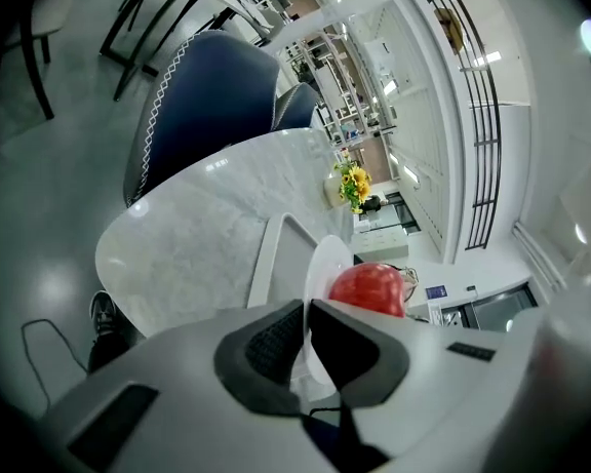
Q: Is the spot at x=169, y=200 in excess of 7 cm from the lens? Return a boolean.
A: True
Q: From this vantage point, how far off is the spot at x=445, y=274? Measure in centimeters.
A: 254.8 cm
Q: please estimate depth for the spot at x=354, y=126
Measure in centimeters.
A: 222.4 cm
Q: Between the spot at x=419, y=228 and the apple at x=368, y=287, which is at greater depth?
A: The spot at x=419, y=228
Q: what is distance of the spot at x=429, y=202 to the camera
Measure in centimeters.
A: 318.1 cm
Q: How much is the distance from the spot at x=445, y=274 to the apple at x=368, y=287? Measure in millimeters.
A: 4152 mm
